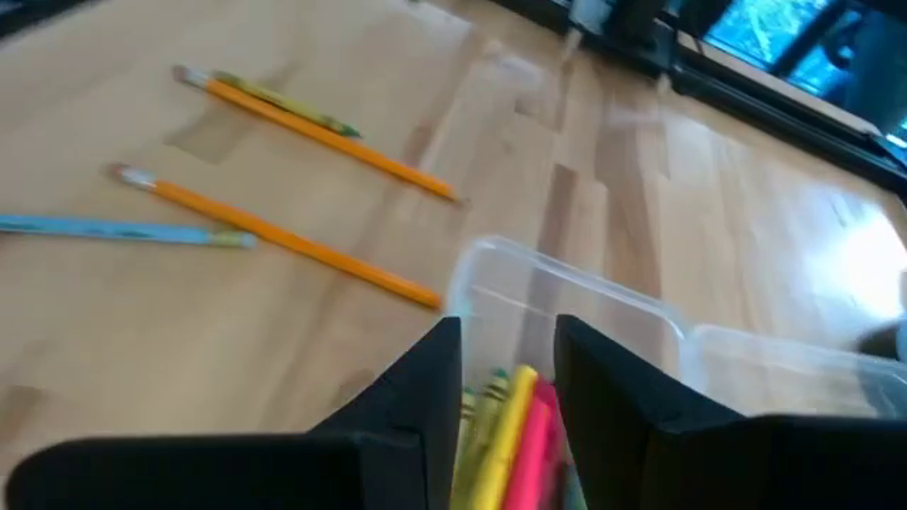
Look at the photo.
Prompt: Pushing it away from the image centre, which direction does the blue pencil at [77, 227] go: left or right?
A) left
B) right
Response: A) left

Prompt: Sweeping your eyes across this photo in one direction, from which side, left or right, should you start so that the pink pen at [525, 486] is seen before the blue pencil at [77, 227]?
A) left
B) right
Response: B) right

